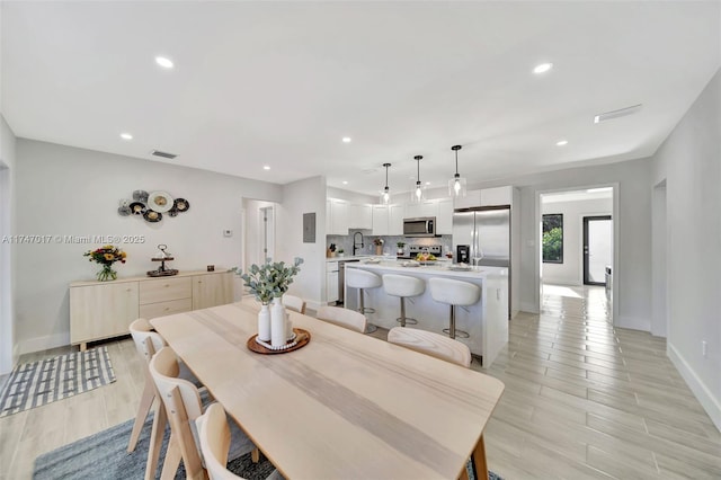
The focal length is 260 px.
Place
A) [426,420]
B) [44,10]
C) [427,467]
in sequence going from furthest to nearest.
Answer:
[44,10] > [426,420] > [427,467]

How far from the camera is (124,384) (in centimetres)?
237

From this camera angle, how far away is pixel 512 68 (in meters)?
1.78

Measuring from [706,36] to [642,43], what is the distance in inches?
13.3

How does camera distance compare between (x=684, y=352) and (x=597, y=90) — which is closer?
(x=597, y=90)

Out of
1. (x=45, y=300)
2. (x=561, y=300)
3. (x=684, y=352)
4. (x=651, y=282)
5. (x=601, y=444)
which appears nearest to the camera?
(x=601, y=444)

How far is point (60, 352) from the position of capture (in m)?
3.04

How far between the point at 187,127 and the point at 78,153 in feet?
6.22

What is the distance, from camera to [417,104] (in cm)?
226

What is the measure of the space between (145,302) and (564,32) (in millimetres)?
4925

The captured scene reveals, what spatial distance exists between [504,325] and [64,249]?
554cm

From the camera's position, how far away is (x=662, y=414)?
1.95 metres

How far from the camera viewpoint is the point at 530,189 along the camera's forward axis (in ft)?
15.4

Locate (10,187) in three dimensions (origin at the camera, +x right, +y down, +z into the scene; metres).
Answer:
(-3.64, -0.54, 2.70)

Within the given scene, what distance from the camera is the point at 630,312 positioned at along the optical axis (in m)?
3.84

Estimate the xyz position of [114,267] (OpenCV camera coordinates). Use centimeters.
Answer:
(-339, 38, 357)

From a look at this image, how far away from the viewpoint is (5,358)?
258 cm

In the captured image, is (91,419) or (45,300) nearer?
(91,419)

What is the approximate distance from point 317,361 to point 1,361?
11.9 feet

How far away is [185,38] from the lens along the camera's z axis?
1530 millimetres

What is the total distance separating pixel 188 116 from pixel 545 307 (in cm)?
635

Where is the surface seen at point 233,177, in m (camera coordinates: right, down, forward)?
(-2.35, -1.16, 4.80)

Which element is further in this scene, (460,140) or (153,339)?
(460,140)
